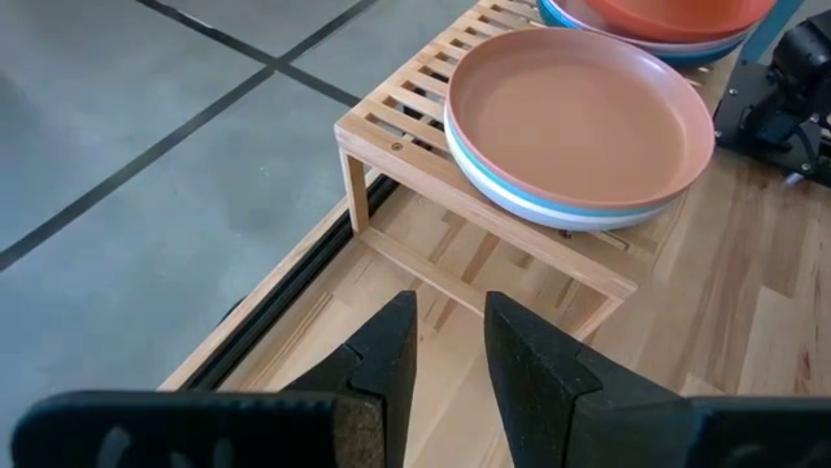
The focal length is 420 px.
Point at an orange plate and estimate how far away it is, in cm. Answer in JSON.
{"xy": [584, 121], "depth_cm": 31.7}
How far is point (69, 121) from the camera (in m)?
1.79
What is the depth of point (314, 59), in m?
2.09
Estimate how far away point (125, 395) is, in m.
0.04
